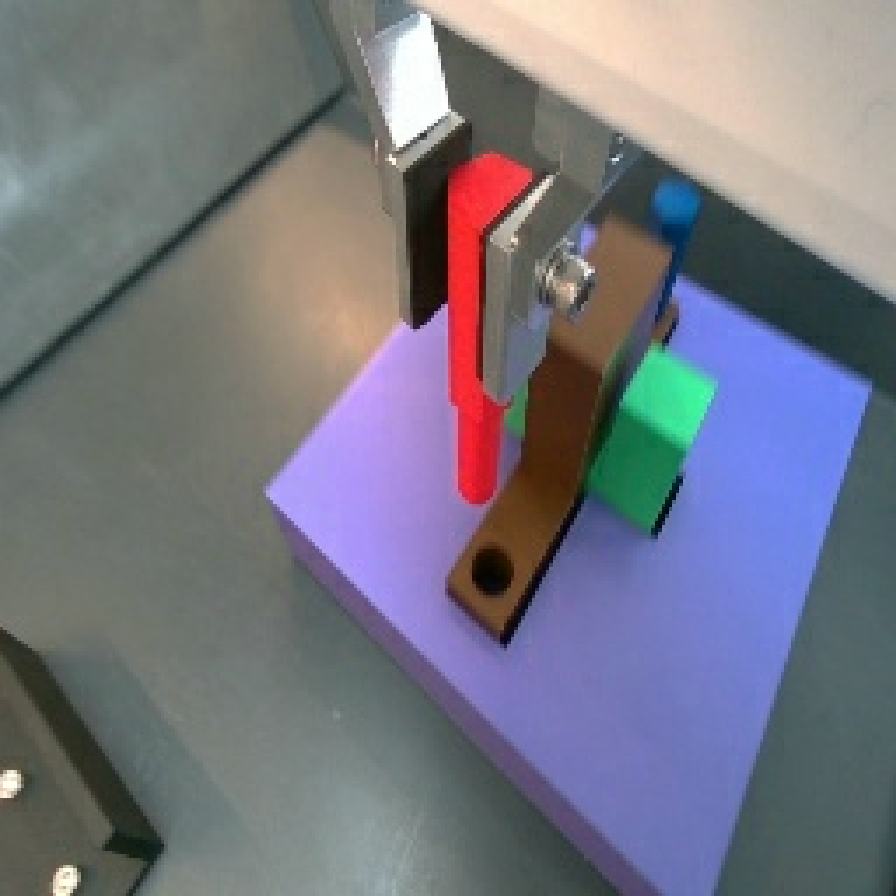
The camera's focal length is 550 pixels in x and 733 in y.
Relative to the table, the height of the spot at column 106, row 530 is 0.000 meters.
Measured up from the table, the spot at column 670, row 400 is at 0.107 meters.
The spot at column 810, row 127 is 0.254 meters above the table.
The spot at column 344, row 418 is 0.053 meters above the table.
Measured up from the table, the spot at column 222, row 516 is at 0.000 meters.
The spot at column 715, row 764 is 0.054 meters above the table.
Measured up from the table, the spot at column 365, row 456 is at 0.053 meters.
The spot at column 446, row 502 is 0.053 meters above the table.
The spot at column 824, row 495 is 0.054 meters above the table.
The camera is 0.288 meters above the table.
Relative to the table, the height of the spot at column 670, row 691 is 0.053 meters.
